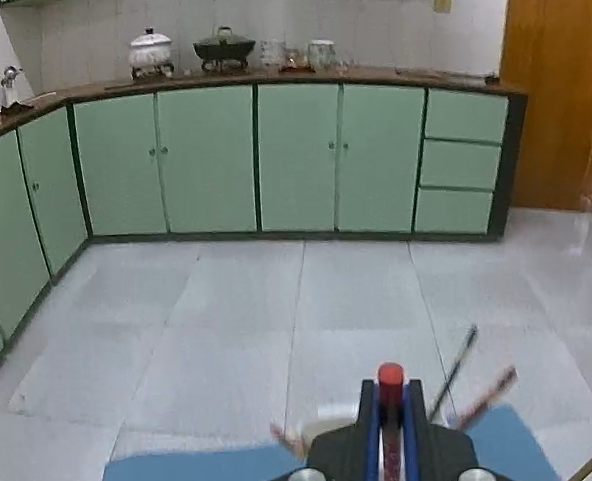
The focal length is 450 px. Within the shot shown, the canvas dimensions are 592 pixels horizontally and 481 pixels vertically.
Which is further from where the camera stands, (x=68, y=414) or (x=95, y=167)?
(x=95, y=167)

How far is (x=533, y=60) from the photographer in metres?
2.189

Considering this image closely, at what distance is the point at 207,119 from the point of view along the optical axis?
1.968 metres

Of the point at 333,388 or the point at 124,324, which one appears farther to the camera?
the point at 124,324

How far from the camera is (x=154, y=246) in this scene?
2228 mm

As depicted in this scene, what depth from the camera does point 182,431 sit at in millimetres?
1187

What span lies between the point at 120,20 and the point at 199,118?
1.002 metres

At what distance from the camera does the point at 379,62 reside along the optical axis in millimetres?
2298

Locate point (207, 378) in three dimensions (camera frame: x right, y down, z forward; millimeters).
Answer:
(-294, 429, 1380)

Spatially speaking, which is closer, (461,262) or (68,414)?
(68,414)

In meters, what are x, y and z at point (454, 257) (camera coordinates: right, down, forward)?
(0.737, 0.074, 2.023)

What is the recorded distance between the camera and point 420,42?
222.4cm

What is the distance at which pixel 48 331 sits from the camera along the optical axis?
5.307 ft

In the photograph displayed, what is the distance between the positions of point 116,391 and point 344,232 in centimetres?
128.6

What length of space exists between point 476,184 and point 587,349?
0.941 m

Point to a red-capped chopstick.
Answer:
(389, 443)

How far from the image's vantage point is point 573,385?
1.222 meters

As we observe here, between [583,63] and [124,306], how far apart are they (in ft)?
8.984
